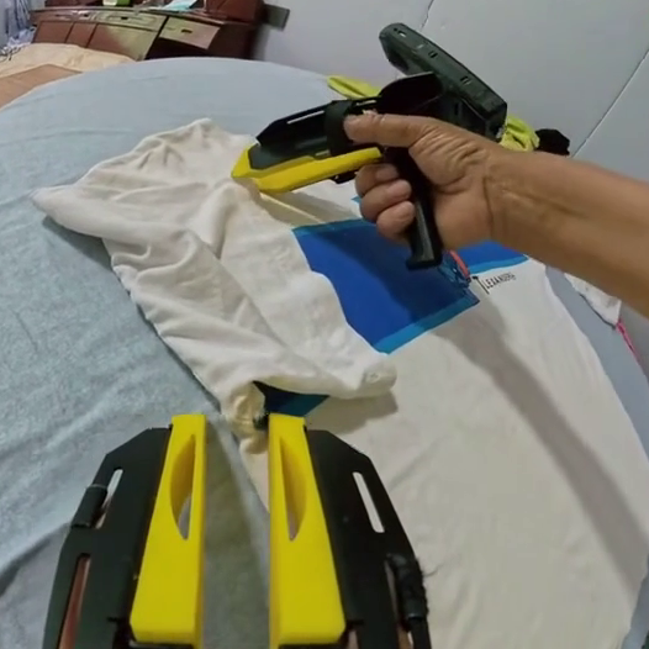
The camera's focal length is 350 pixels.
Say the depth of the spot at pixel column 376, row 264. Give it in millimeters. 340mm.
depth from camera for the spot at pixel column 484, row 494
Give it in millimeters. 232mm.
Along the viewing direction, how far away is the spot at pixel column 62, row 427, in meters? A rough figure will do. 0.14m.
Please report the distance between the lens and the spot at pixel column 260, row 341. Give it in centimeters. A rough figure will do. 21cm.
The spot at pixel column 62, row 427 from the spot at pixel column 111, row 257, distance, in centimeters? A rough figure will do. 13cm.
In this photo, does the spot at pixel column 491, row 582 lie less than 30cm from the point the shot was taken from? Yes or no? Yes.
